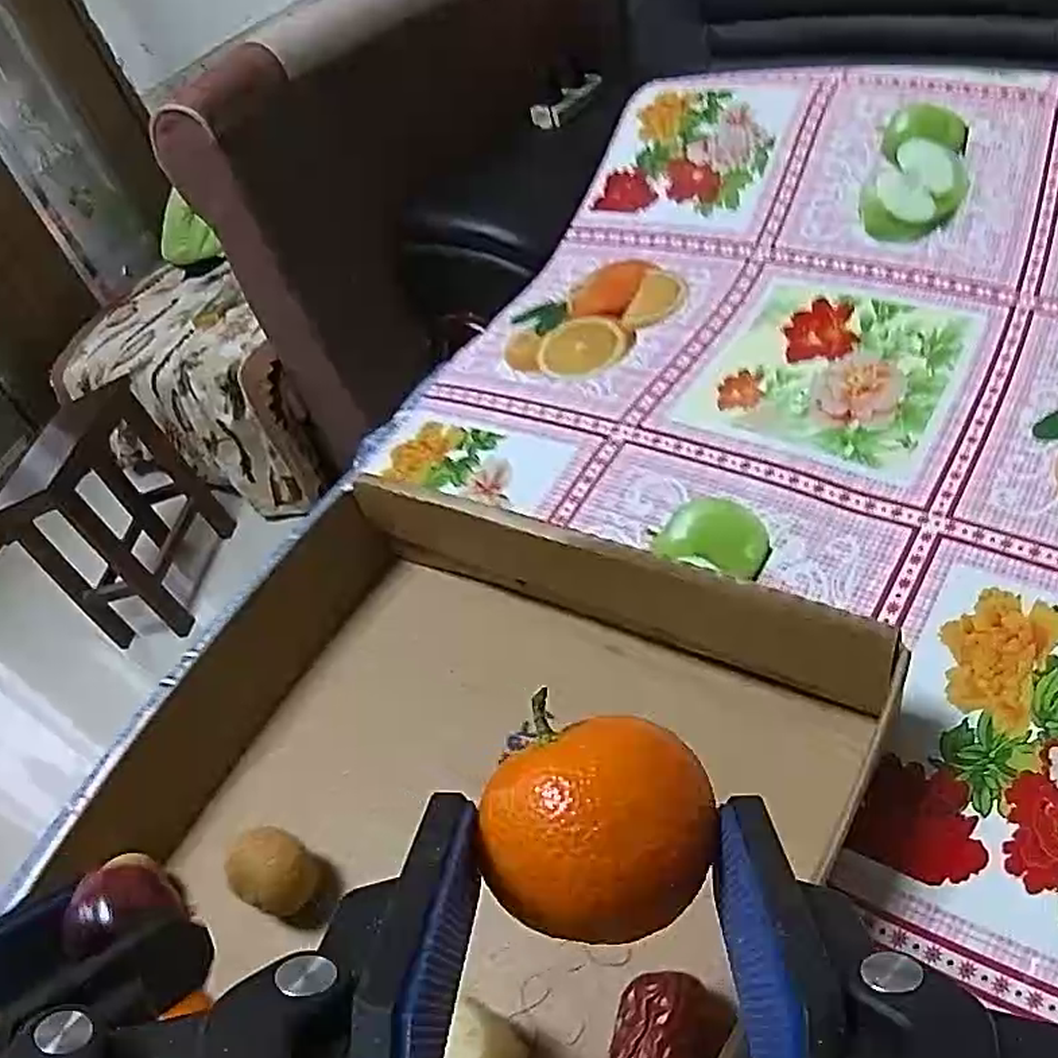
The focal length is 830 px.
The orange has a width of 35 mm.
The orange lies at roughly 111 mm from the camera.
